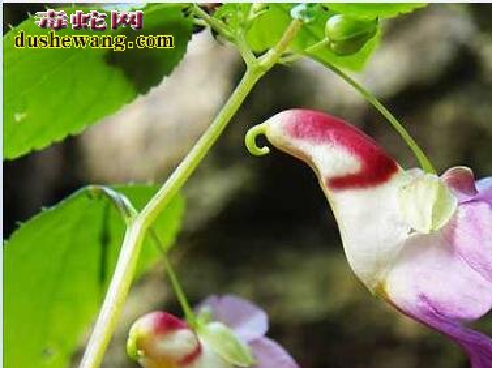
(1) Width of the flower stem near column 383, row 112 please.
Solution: 0.1 cm
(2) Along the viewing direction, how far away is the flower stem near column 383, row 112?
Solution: 19.4 cm
